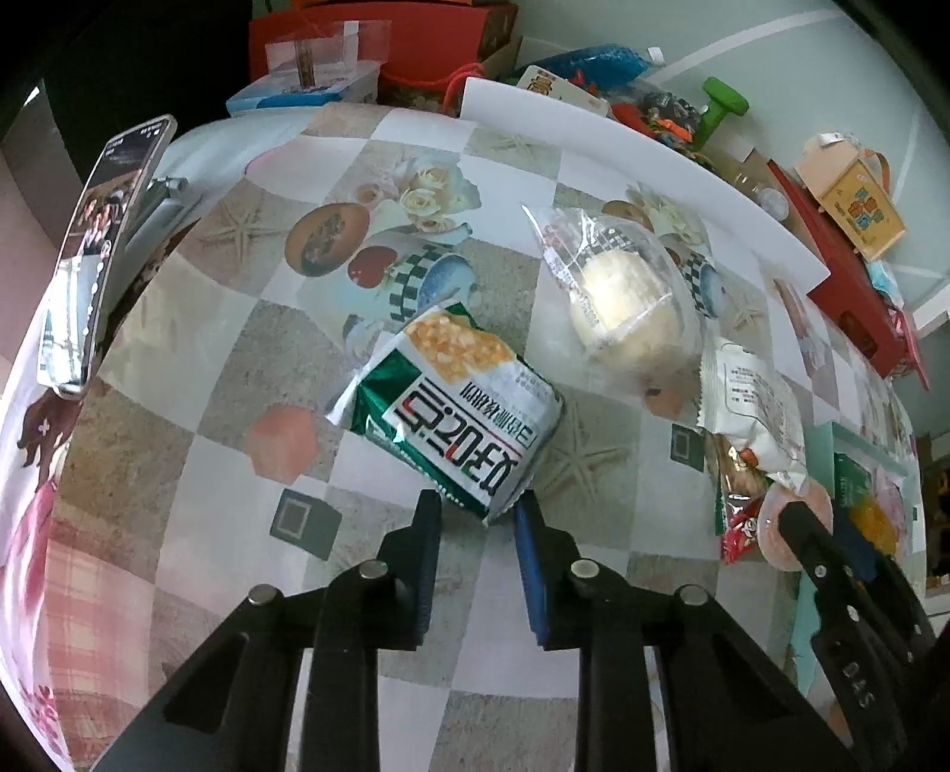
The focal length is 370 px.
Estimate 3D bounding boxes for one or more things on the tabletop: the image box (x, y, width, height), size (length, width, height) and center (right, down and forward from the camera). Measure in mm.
- plastic wrapped bun: [525, 207, 176, 178]; [87, 53, 47]; [56, -38, 148] mm

